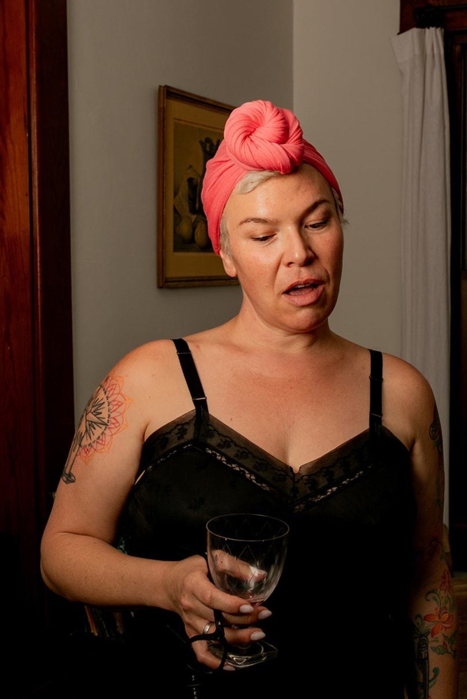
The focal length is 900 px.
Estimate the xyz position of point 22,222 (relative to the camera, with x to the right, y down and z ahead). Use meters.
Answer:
(-0.47, -0.29, 2.05)

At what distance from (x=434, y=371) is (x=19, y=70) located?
203cm

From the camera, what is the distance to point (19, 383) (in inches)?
81.6

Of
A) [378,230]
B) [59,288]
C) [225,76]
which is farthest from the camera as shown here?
[378,230]

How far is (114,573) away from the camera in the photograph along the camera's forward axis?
50.4 inches

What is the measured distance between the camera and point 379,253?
3.74 metres

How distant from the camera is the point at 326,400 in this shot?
1.45 meters

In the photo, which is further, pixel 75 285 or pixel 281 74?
pixel 281 74

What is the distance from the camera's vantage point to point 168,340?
58.0 inches

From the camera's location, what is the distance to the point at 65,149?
2170 mm

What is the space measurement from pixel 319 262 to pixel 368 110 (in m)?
2.51

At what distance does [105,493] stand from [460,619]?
1509 mm

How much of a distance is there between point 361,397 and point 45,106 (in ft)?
3.53

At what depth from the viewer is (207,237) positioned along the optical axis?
297 cm

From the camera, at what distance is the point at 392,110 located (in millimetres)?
3668

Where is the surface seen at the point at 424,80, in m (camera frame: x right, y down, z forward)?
(0.72, -1.02, 3.48)

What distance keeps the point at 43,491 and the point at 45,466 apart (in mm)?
60

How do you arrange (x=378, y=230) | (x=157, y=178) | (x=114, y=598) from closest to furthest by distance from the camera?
(x=114, y=598), (x=157, y=178), (x=378, y=230)

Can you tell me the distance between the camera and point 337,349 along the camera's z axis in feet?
4.99

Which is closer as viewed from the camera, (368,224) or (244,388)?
(244,388)

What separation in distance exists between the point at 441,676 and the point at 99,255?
1384mm

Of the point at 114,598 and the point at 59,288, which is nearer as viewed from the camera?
the point at 114,598

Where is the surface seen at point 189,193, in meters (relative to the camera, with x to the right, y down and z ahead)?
(-0.14, -0.49, 2.85)
